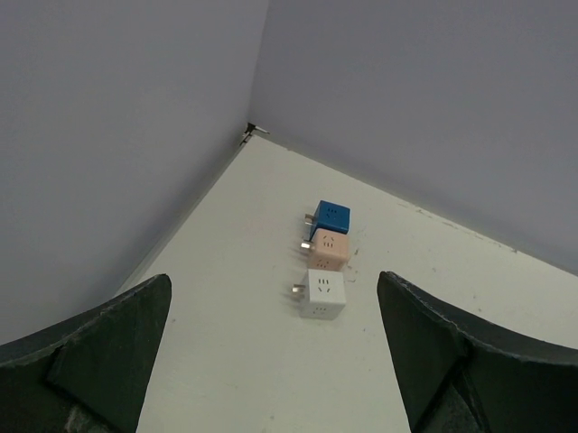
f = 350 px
Width of the white plug at (x=321, y=290) greater than 20 centimeters? no
What's the z-distance of the blue cube at (x=331, y=216) from the camera? That's 63.7 centimeters.
What distance is the white plug at (x=321, y=290) from the camera at? The camera is 53.7 centimeters from the white plug at (x=321, y=290).
